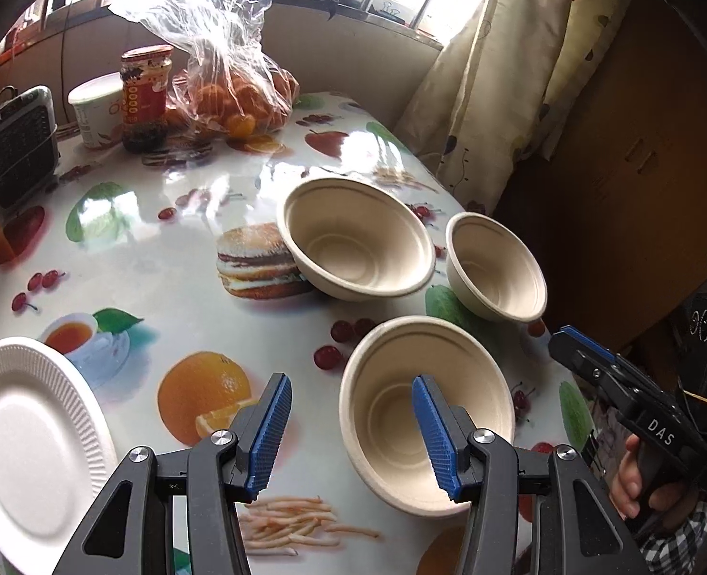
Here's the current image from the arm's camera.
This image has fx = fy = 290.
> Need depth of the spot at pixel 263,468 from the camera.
7.1 cm
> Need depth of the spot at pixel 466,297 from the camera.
25.1 cm
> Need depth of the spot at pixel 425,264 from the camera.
22.4 cm
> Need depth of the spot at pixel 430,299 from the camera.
27.4 cm
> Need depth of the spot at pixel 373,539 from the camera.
13.6 cm
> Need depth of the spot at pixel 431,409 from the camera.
8.9 cm
